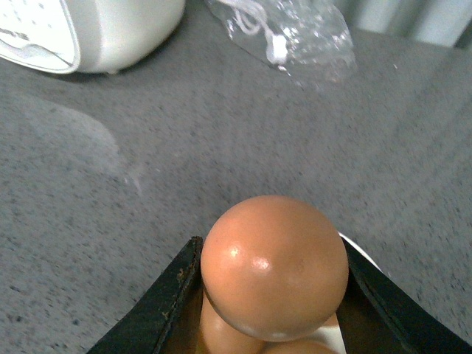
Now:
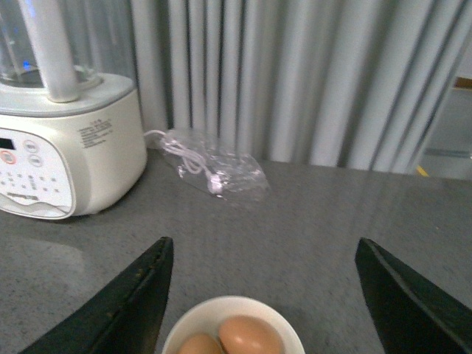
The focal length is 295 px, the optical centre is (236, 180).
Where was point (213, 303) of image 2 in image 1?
hidden
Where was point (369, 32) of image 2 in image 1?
out of view
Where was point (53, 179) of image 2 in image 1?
[41, 6]
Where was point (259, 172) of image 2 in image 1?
[345, 37]
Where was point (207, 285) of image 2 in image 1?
[255, 188]
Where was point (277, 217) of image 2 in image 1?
[360, 108]
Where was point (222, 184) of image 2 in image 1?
[288, 50]
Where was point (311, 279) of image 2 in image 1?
[403, 202]
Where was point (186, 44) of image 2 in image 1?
out of view
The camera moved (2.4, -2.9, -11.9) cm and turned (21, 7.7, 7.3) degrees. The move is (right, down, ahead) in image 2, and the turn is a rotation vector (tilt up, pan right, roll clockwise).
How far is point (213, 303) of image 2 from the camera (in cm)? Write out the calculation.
Match in image 1: hidden, so can't triangulate
Depth by eye ≈ 27.9 cm
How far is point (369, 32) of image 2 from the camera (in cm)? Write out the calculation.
Match in image 1: out of view, so can't triangulate
Depth by eye ≈ 49.5 cm
